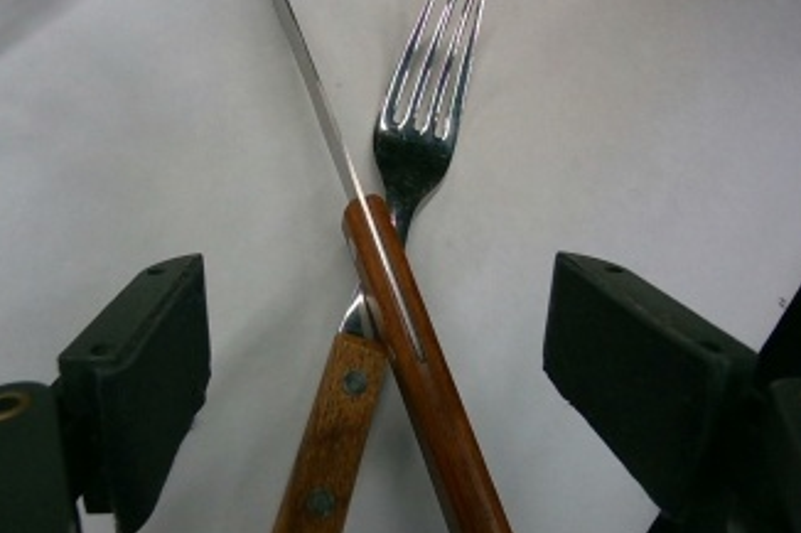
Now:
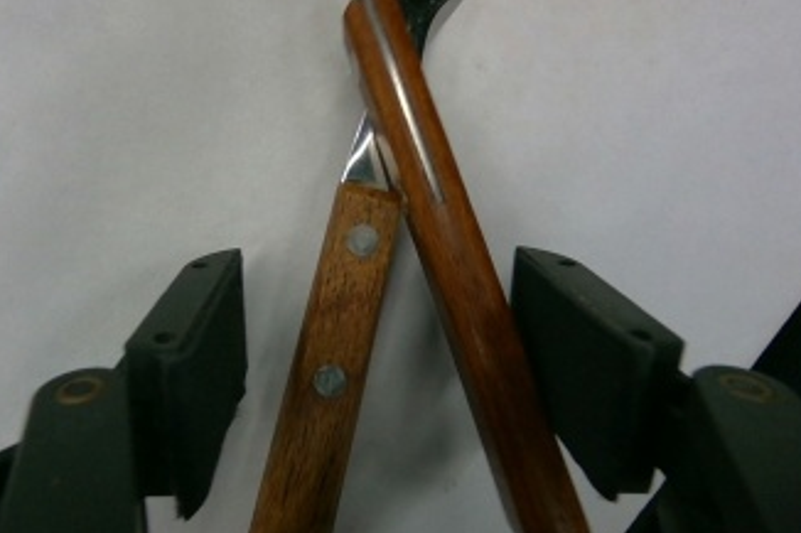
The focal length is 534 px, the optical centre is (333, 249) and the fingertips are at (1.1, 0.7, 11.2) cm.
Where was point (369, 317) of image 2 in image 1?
[356, 448]
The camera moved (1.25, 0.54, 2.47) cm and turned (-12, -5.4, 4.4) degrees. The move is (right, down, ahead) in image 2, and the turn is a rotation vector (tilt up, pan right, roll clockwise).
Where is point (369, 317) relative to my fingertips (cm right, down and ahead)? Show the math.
Same point in image 1: (356, 448)
Lens distortion: small
Without the rotation = (356, 448) rotated by (12, 5.4, -4.4) degrees = (415, 325)
Disparity in x = 415 − 369 = 46 px
Pixels from centre = 415 − 333 = 82 px
Depth = (focal length × move right − pixels from centre × move ahead) ÷ disparity = (534 × 1.25 − 82 × 2.47) ÷ 46 = (667.5 − 202.54) ÷ 46 = 464.96 ÷ 46 = 10.1 cm
Right of the camera = (x − centre x) × depth ÷ focal length = (369 − 333) × 10.1 ÷ 534 = 0.7 cm
Down from the camera = (y − centre y) × depth ÷ focal length = (317 − 249) × 10.1 ÷ 534 = 1.3 cm
From the fingertips = (right, down, depth) − fingertips = (0.7, 1.3, 10.1) − (1.1, 0.7, 11.2) = (-0.4, 0.6, -1.1) cm
Would closing now pinch that exact spot? yes
